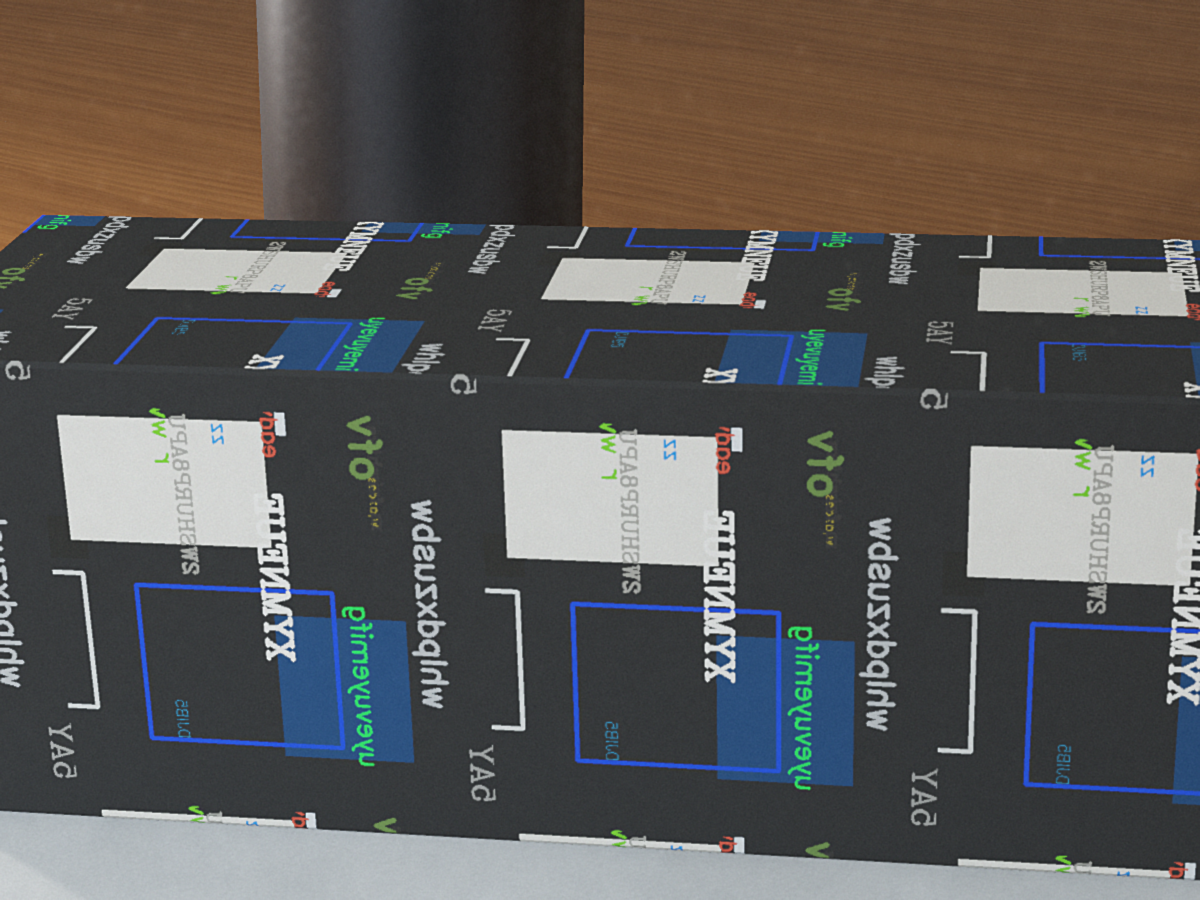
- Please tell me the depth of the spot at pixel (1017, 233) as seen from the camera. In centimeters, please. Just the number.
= 119.1
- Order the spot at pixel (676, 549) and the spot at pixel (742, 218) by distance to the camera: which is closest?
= spot at pixel (676, 549)
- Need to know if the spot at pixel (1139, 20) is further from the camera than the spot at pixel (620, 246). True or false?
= True
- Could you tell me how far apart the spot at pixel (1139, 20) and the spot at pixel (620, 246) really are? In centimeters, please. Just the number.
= 120.2
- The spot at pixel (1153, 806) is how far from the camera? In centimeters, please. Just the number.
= 38.6
